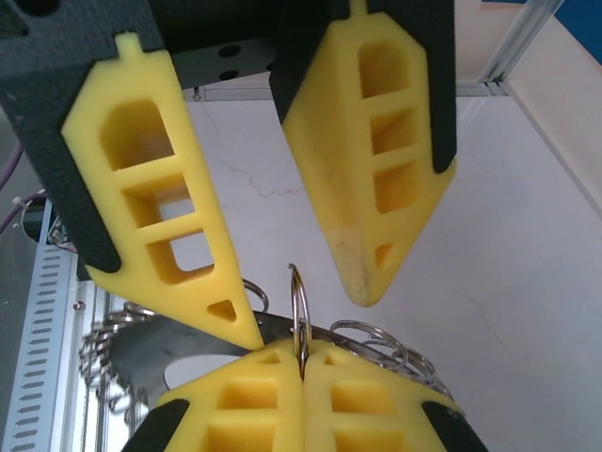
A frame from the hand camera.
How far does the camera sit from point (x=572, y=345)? Point (x=572, y=345) sits about 47.7 centimetres away.
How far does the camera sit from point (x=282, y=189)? Point (x=282, y=189) sits about 54.2 centimetres away.
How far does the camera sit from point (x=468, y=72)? Point (x=468, y=72) sits about 82.6 centimetres away.
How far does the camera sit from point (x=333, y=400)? Point (x=333, y=400) sits about 7.0 centimetres away.
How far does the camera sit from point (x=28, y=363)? Point (x=28, y=363) sits about 37.5 centimetres away.
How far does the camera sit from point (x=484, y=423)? Point (x=484, y=423) sits about 41.1 centimetres away.
